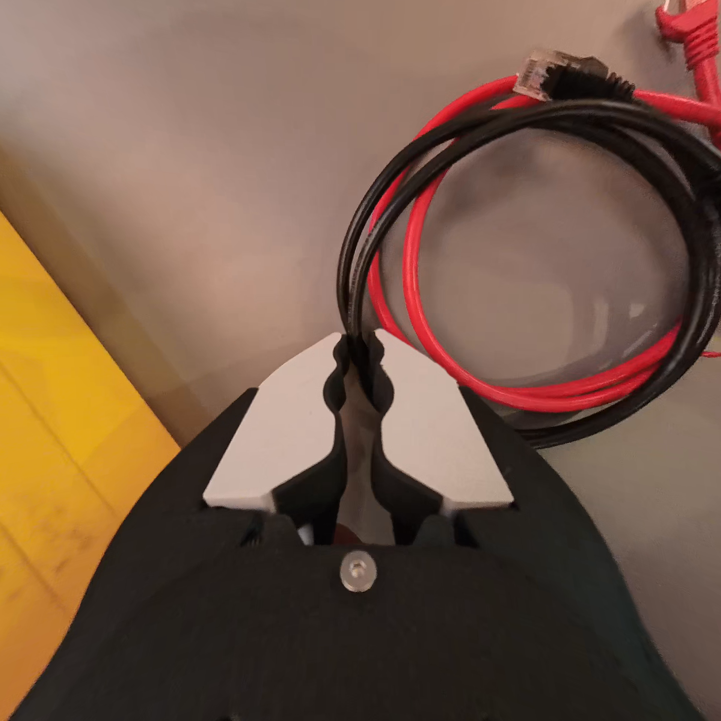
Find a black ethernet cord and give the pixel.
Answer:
(390, 187)

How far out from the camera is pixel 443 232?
0.457 ft

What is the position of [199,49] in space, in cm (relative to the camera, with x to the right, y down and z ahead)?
(-7.5, -14.5, 14.1)

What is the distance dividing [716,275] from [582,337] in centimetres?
4.4

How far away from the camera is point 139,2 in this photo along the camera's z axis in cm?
14.1

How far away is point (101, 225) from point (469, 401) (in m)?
0.190

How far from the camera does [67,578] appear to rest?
0.082 m

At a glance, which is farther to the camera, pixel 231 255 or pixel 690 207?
pixel 231 255

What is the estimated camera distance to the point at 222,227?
0.146m

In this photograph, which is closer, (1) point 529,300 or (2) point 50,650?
(2) point 50,650

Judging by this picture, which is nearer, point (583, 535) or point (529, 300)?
point (583, 535)

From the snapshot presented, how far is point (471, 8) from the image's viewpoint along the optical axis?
0.131 metres

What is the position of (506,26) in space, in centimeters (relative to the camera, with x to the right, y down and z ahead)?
(6.3, -14.4, 13.1)

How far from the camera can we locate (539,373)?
0.140 m

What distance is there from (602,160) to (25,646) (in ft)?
0.799

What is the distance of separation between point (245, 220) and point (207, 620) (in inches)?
5.89

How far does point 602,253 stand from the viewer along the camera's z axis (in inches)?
5.30

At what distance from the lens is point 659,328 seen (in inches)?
5.30

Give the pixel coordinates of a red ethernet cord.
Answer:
(413, 273)

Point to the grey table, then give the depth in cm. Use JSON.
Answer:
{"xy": [195, 156], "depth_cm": 14.5}
